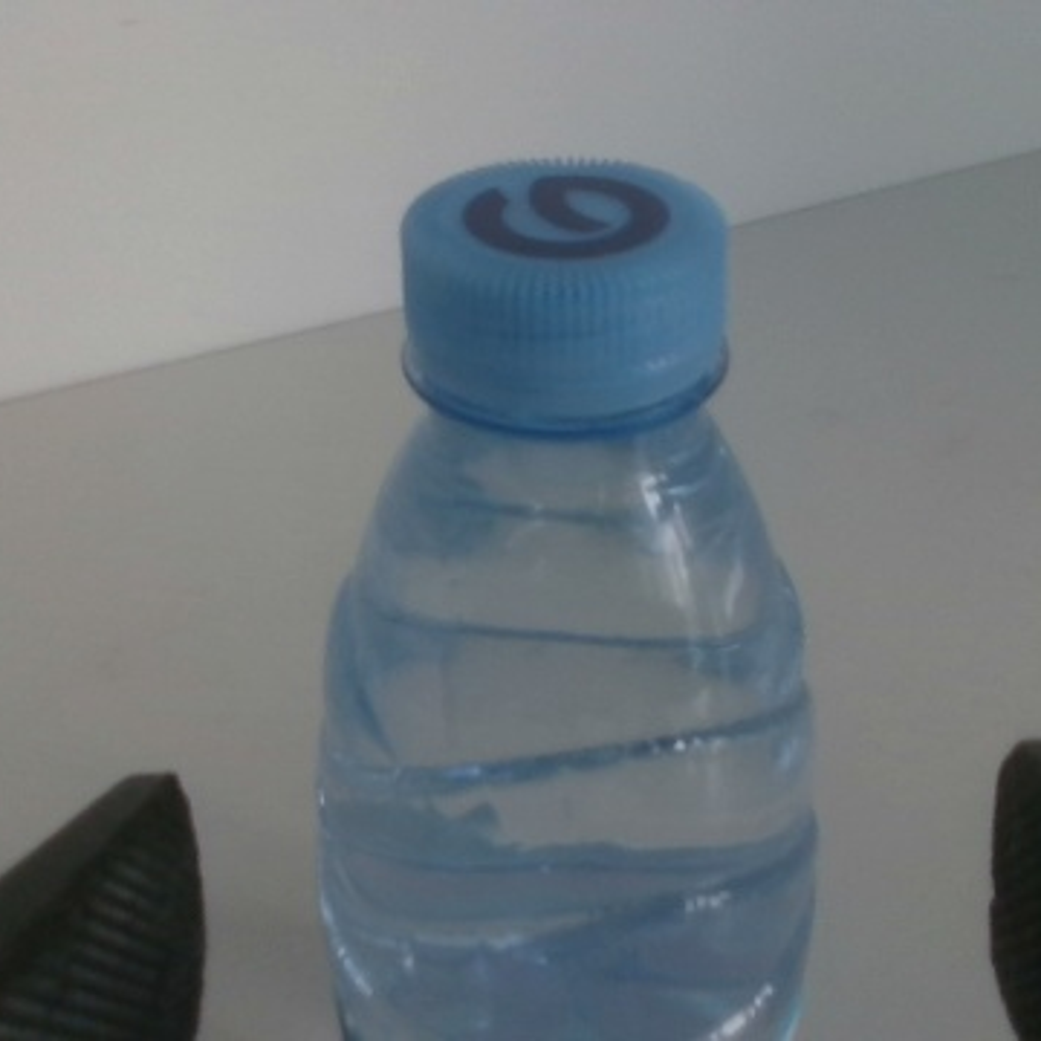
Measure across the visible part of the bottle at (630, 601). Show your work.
Actual size ≈ 12.3 cm
Edge pixels: (336, 601), (796, 601)
Size in the image = 796 − 336 = 460 px
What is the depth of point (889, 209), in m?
0.58
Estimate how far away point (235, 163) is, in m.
0.44
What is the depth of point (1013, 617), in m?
0.35
